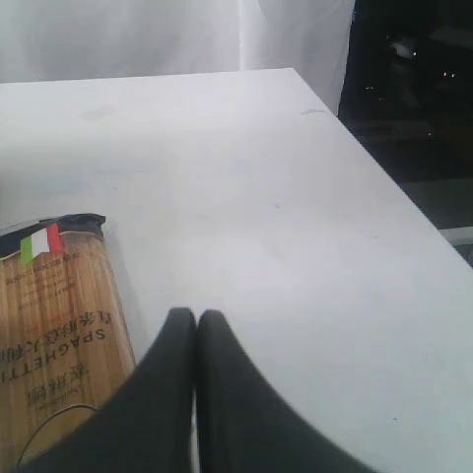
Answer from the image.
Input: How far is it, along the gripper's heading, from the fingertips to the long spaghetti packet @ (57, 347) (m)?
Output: Approx. 0.137 metres.
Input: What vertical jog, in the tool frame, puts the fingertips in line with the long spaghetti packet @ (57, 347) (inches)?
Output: Down: 3.9 inches.
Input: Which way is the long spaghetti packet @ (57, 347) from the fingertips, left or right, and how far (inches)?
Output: Left: 3.1 inches.
